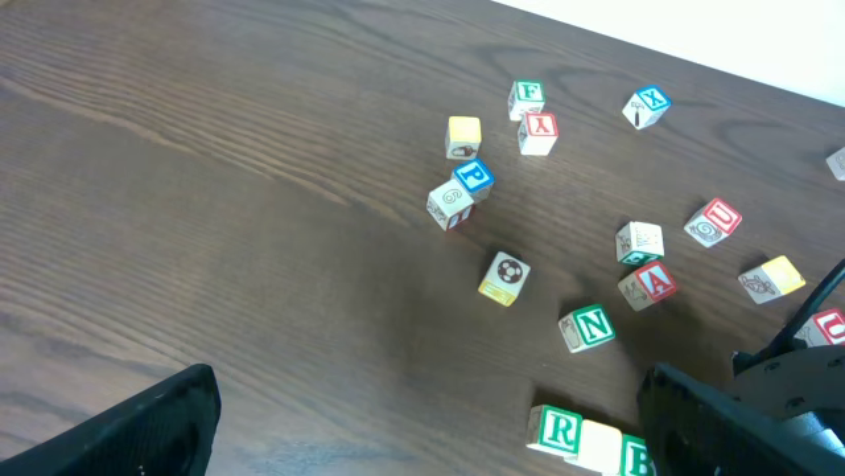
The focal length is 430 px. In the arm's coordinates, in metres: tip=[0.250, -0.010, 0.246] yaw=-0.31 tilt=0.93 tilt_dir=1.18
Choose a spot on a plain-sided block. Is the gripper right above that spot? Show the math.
Plain-sided block: at (506, 277)
Spot straight below the gripper: (384, 435)
Offset right in the picture ≈ 0.092 m
Offset up in the picture ≈ 0.120 m
Picture right, in the arm's axes = (cos(yaw), sin(yaw)) = (cos(-0.31), sin(-0.31)) = (0.952, -0.305)
Picture up, in the arm's axes = (-sin(yaw), cos(yaw)) = (0.305, 0.952)
Move = offset right × picture right + offset up × picture up = 0.092 × (0.952, -0.305) + 0.120 × (0.305, 0.952) = (0.124, 0.086) m
Goal = tip + move = (0.250, -0.010) + (0.124, 0.086) = (0.374, 0.076) m
Distance to move = √(0.124² + 0.086²) = 0.151 m
Lined up (within 0.02 m)? 0.151 ≥ 0.02, so no
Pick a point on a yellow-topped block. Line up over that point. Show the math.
Yellow-topped block: at (779, 269)
Spot straight below the gripper: (384, 435)
Offset right in the picture ≈ 0.343 m
Offset up in the picture ≈ 0.138 m
Picture right, in the arm's axes = (cos(yaw), sin(yaw)) = (cos(-0.31), sin(-0.31)) = (0.952, -0.305)
Picture up, in the arm's axes = (-sin(yaw), cos(yaw)) = (0.305, 0.952)
Move = offset right × picture right + offset up × picture up = 0.343 × (0.952, -0.305) + 0.138 × (0.305, 0.952) = (0.369, 0.027) m
Goal = tip + move = (0.250, -0.010) + (0.369, 0.027) = (0.619, 0.017) m
Distance to move = √(0.369² + 0.027²) = 0.370 m
Already lined up (within 0.02 m)? 0.370 ≥ 0.02, so no
